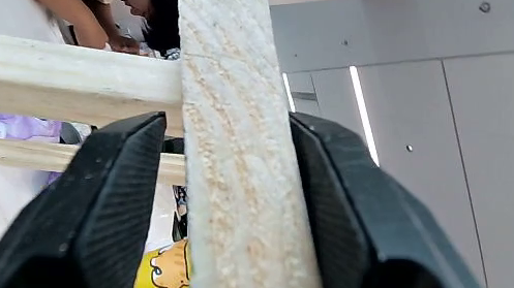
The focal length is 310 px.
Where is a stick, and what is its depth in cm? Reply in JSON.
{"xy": [251, 242], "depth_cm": 7.0}
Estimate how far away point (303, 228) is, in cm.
7.0
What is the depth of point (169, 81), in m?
0.109
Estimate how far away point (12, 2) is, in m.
0.491
